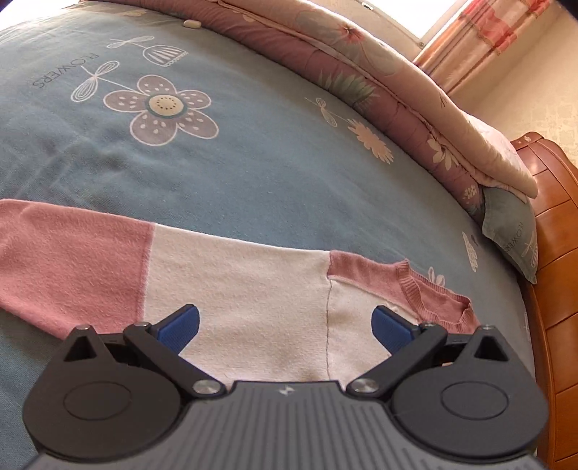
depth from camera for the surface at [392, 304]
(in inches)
12.9 inches.
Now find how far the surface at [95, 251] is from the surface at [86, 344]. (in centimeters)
13.5 centimeters.
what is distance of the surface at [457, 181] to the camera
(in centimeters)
72.8 centimeters.
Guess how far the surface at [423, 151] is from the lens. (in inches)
27.5 inches.
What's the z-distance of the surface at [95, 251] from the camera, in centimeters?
17.7 centimeters.
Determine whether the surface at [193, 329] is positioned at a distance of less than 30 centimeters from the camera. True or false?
True.
